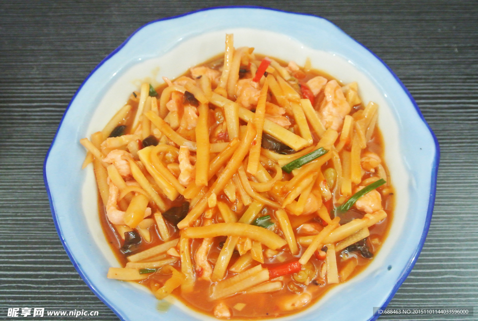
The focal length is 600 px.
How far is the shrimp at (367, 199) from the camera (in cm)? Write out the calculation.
Edges: (354, 204), (381, 204)
Physical span ≈ 2.0 cm
Span in the image = 381 − 354 = 27 px
Depth = focal length × physical span / span in the image = 600 × 2.0 / 27 = 44.4 cm
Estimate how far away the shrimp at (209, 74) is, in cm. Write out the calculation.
Edges: (189, 69), (219, 79)
Physical span ≈ 2.3 cm
Span in the image = √((219 − 189)² + (79 − 69)²) = 32 px
Depth = focal length × physical span / span in the image = 600 × 2.3 / 32 = 43.1 cm
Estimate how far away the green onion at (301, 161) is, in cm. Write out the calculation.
Edges: (283, 170), (324, 149)
Physical span ≈ 3.3 cm
Span in the image = √((324 − 283)² + (170 − 149)²) = 46 px
Depth = focal length × physical span / span in the image = 600 × 3.3 / 46 = 43.0 cm
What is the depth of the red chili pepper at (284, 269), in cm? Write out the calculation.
Edges: (269, 273), (301, 265)
Physical span ≈ 2.1 cm
Span in the image = √((301 − 269)² + (273 − 265)²) = 33 px
Depth = focal length × physical span / span in the image = 600 × 2.1 / 33 = 38.2 cm
